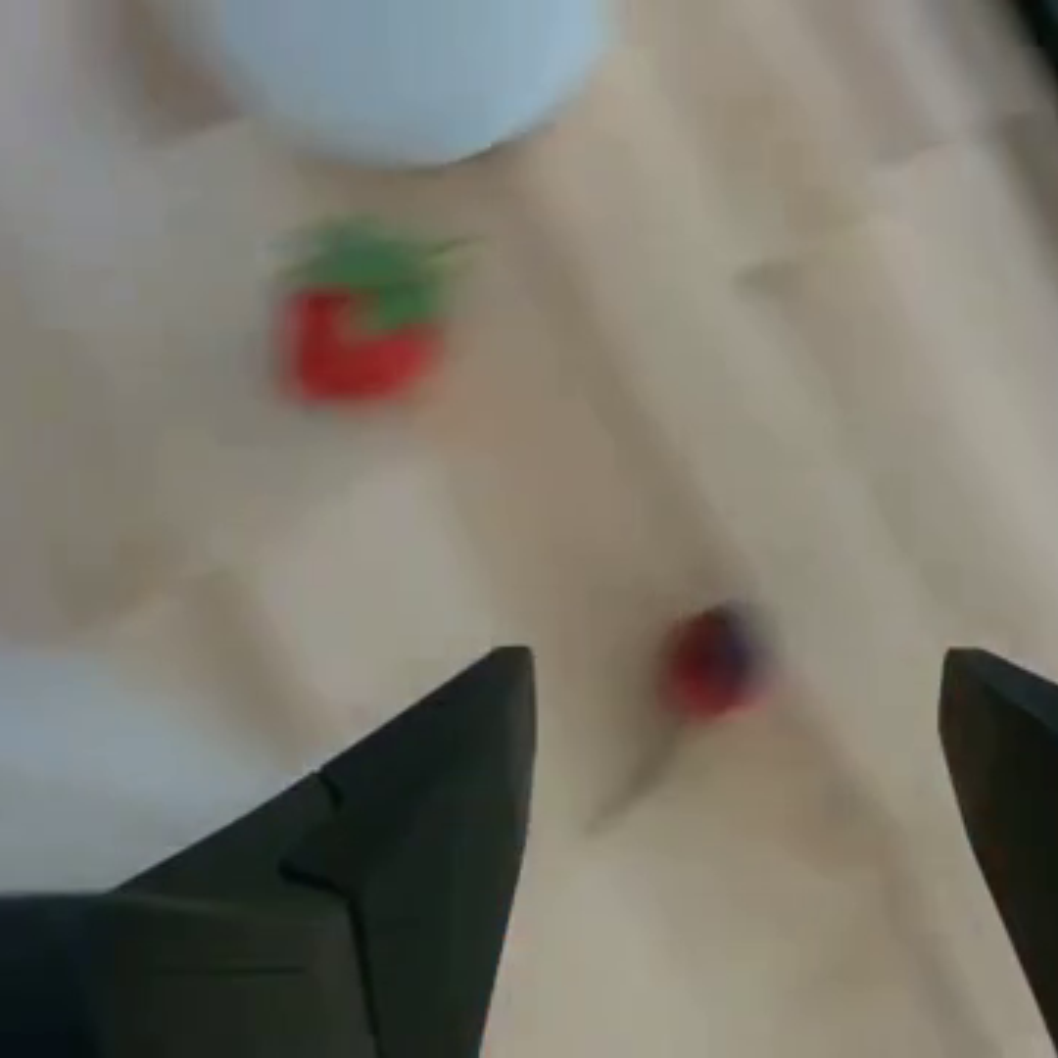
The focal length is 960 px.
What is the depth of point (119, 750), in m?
0.20
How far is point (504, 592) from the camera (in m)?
0.21
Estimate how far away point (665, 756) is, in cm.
21.2
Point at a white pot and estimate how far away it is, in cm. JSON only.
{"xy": [401, 83], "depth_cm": 19.1}
